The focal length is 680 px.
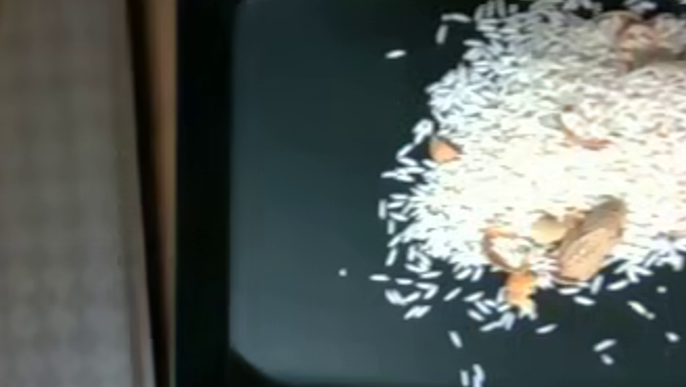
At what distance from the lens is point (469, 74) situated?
0.829 ft

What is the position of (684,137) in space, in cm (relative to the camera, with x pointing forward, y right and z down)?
(24.7, 11.4, -1.8)

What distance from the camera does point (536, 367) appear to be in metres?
0.254

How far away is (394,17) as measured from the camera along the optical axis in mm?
255

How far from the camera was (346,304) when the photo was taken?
0.847ft

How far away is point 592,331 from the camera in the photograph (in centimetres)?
25.2

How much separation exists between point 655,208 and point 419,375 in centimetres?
10.1

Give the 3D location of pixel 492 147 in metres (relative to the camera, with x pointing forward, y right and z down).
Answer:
(0.252, 0.052, -0.016)

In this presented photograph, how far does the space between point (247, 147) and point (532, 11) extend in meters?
0.112

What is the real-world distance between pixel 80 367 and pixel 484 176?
0.177 metres

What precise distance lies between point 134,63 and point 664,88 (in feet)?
0.626

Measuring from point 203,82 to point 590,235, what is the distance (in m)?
0.147

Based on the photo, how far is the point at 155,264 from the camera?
264 mm

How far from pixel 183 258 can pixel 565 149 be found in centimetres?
13.9

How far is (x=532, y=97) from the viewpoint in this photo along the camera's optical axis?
9.86 inches

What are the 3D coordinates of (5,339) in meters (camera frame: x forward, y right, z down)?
(0.268, -0.143, 0.062)

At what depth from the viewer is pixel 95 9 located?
10.33 inches

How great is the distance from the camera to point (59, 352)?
0.267 metres
